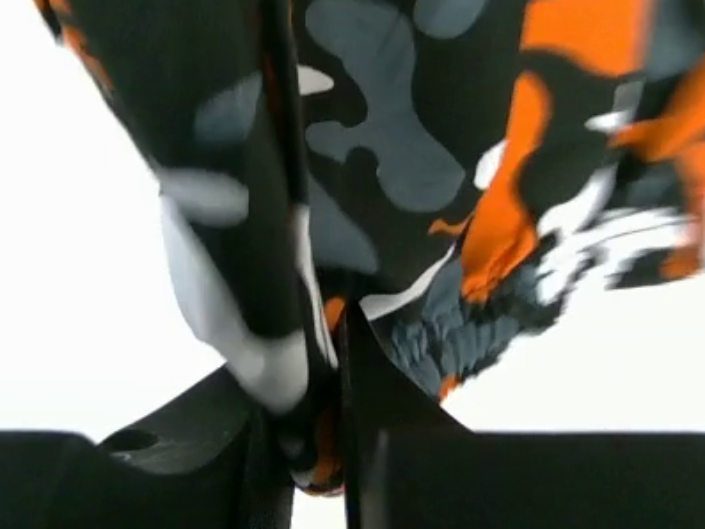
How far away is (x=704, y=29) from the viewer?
213mm

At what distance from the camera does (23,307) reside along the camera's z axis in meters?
0.244

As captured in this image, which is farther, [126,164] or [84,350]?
[84,350]

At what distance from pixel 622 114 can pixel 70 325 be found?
20.1 cm

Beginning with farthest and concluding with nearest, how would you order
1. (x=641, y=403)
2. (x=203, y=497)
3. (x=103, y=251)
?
(x=641, y=403), (x=103, y=251), (x=203, y=497)

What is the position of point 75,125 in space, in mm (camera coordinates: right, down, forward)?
(-85, -43, 211)

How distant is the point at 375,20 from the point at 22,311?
0.536 feet

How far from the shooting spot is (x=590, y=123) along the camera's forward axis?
8.23 inches

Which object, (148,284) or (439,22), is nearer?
(439,22)

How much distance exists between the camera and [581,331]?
30.4 centimetres

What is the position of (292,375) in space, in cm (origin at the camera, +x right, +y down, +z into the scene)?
(-0.9, 1.6, 10.2)

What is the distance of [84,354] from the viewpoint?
260 millimetres

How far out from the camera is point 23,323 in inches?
9.74

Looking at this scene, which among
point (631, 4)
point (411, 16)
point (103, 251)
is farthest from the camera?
point (103, 251)

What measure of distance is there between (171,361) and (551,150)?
6.29 inches

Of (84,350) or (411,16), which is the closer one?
(411,16)

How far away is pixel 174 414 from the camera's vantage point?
0.281 feet

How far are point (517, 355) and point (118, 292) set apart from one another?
0.548ft

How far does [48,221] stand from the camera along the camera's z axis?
22.7 centimetres

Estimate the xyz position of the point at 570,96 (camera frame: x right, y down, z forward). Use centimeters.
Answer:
(6.4, -4.9, 20.2)

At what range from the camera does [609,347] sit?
313 millimetres

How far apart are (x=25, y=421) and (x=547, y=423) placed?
22.9 centimetres

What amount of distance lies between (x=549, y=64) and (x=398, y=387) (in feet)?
0.435
